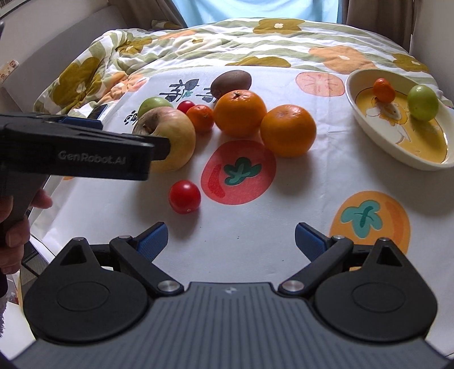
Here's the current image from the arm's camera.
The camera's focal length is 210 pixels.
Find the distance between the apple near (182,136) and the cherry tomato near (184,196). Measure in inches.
2.3 inches
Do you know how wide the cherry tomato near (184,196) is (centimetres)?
3.1 centimetres
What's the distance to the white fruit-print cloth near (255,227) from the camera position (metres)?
0.183 metres
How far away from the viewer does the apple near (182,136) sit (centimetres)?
19.9 centimetres
